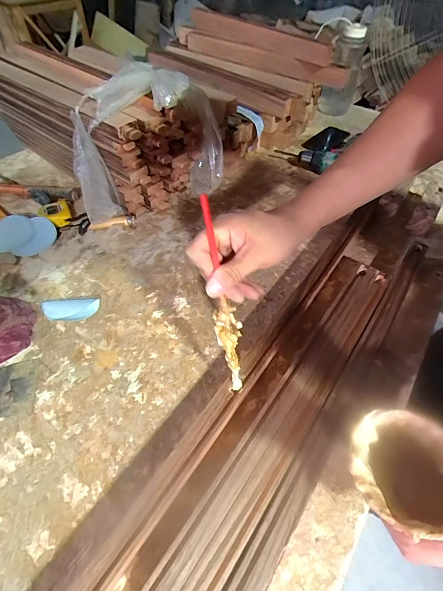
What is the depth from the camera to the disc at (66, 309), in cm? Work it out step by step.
Opposite edges: (42, 310), (99, 306)
Physical size across the line of sight ≈ 10.0 cm
Apparent size = sqrt((99 - 42)^2 + (310 - 306)^2) = 57 px
Focal length ≈ 300 px
Depth = focal length * physical size / apparent size = 300 * 10.0 / 57 = 52.6 cm
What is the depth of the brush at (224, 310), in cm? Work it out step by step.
Opposite edges: (211, 218), (231, 388)
Physical size across the line of sight ≈ 19.9 cm
Apparent size = sqrt((231 - 211)^2 + (388 - 218)^2) = 171 px
Depth = focal length * physical size / apparent size = 300 * 19.9 / 171 = 34.9 cm
